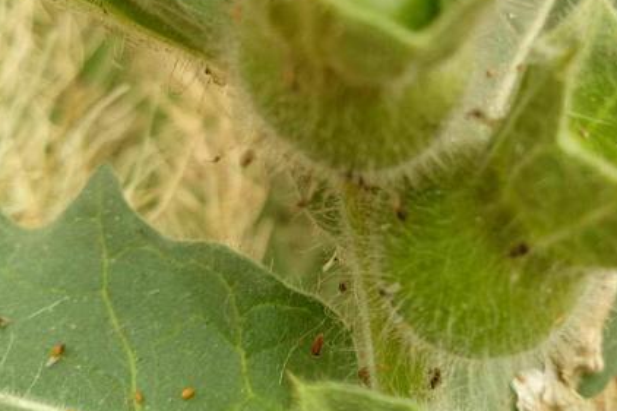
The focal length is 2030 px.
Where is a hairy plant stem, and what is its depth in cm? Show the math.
Position in the image: (369, 302)
Opposite edges: (345, 182), (394, 395)
Apparent size = sqrt((394 - 345)^2 + (395 - 182)^2) = 219 px
Physical size ≈ 1.5 cm
Depth = focal length * physical size / apparent size = 2030 * 1.5 / 219 = 13.9 cm
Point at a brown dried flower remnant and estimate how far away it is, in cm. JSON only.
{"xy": [579, 410], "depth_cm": 16.9}
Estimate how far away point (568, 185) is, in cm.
12.1
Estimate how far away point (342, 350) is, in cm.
15.2
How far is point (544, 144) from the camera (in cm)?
12.2
